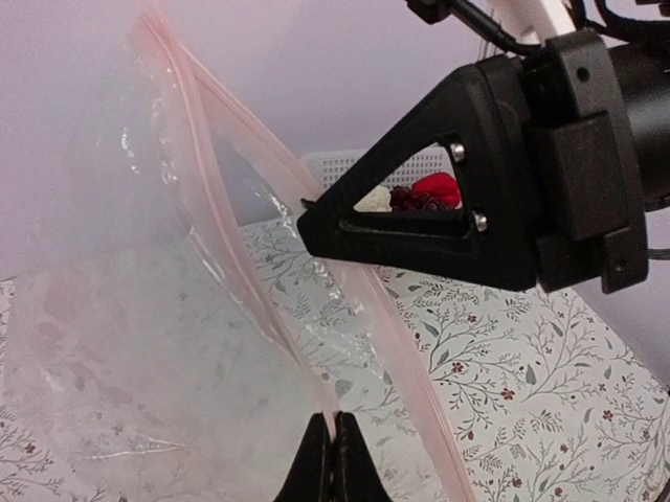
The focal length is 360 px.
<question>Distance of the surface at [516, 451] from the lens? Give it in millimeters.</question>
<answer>~321 mm</answer>
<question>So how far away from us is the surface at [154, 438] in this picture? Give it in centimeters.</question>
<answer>~31.5 cm</answer>
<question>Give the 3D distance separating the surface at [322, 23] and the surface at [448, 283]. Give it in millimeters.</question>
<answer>~449 mm</answer>
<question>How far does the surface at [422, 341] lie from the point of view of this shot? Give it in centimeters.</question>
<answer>~44.4 cm</answer>
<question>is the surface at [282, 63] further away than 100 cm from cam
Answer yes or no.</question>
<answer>no</answer>
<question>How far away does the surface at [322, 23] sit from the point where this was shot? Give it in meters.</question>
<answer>~0.476 m</answer>
